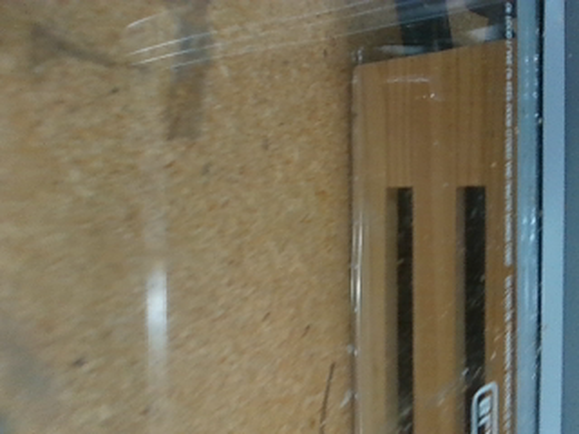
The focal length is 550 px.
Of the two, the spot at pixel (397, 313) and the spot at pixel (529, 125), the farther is the spot at pixel (397, 313).
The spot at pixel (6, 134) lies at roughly 10.9 centimeters from the camera.
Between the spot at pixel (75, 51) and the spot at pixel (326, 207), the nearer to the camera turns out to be the spot at pixel (75, 51).
